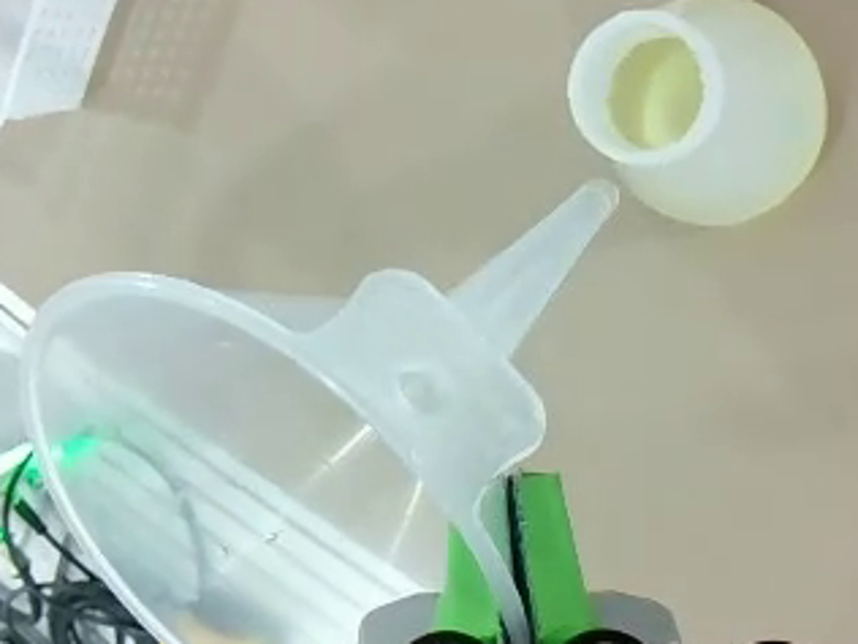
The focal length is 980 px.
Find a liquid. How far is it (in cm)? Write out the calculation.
Position in the image: (661, 93)
Edge pixels: (655, 39), (655, 148)
Size in the image = 148 - 39 = 109 px
True size ≈ 3.4 cm
Depth = focal length · true size / size in the image = 980 · 3.4 / 109 = 30.6 cm
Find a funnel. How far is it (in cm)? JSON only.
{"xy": [262, 460], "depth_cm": 16.7}
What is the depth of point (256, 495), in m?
0.167
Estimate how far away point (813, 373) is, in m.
0.444
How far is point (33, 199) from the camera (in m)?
0.605
